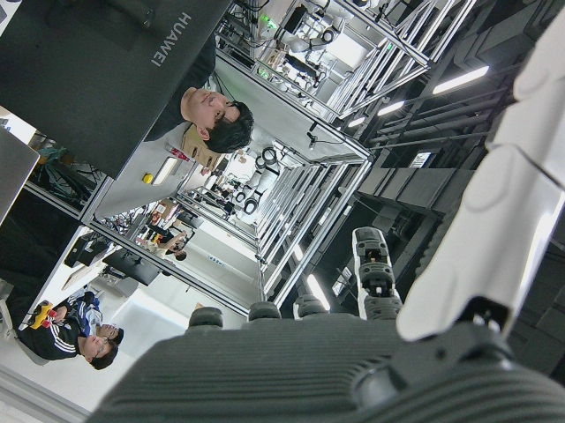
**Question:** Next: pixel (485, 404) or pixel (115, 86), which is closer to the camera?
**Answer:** pixel (485, 404)

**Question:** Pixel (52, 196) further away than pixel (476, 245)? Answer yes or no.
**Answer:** Yes

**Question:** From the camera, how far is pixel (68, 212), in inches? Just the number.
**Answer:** 88.0

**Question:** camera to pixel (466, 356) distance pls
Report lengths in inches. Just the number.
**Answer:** 2.7

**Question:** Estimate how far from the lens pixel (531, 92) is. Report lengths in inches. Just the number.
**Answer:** 3.3

